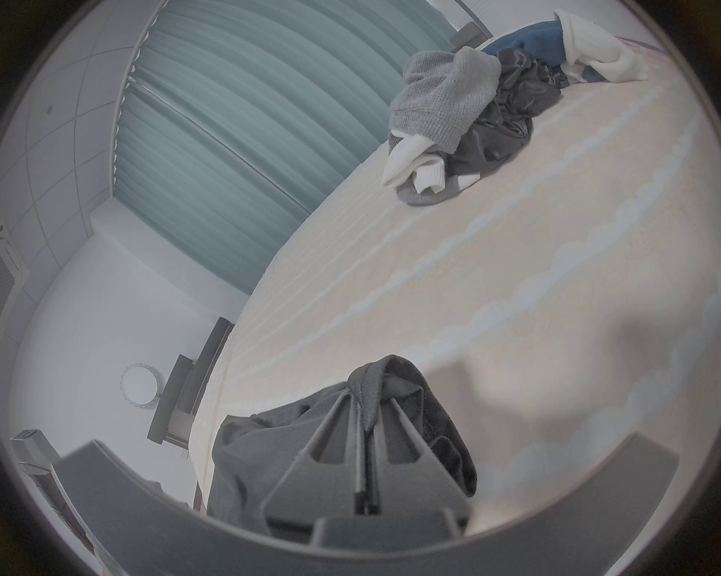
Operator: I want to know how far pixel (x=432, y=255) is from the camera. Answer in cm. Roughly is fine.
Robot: 16 cm
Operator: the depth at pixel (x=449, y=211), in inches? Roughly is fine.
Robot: 7 in
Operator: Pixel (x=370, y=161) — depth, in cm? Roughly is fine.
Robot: 76 cm
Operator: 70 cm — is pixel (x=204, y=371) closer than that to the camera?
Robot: nope
